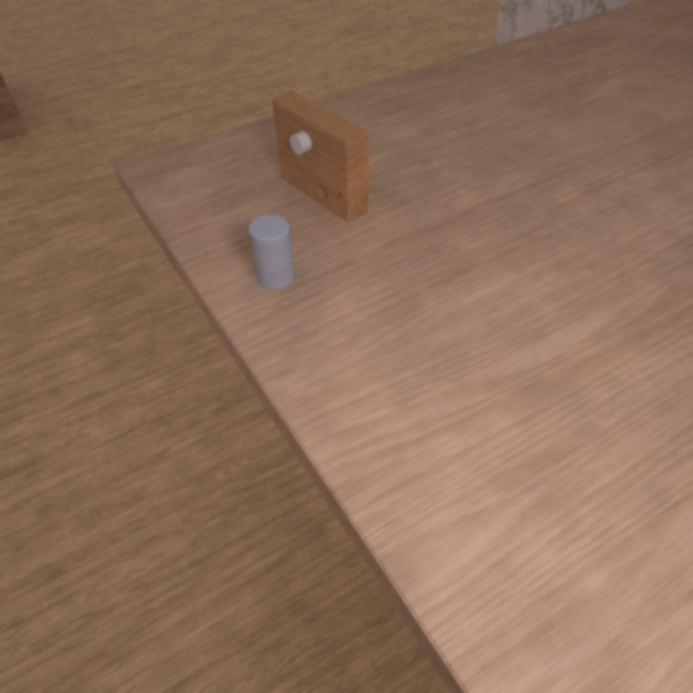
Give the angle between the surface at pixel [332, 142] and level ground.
89°

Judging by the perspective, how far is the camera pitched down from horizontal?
49°

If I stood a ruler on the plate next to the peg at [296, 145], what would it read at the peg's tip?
1 cm

